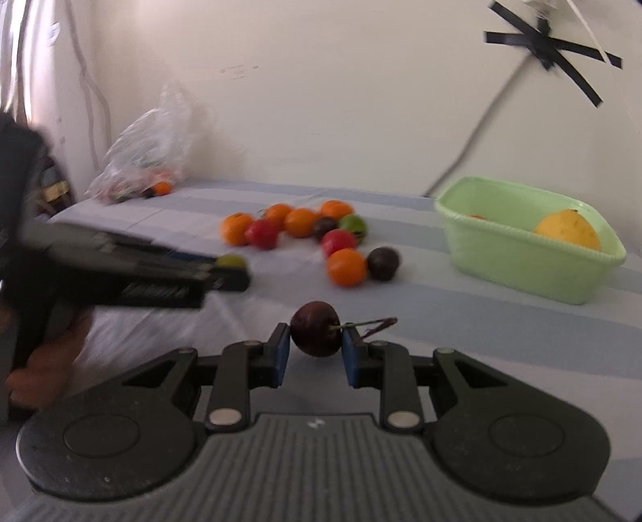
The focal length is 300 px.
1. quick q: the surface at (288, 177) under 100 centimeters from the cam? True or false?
True
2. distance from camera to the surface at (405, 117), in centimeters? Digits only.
39.2
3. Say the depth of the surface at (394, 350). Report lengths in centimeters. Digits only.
9.3
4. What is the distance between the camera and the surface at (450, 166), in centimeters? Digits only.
39.9
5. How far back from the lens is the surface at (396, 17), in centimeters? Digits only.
31.5
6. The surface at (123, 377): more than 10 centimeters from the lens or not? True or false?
False
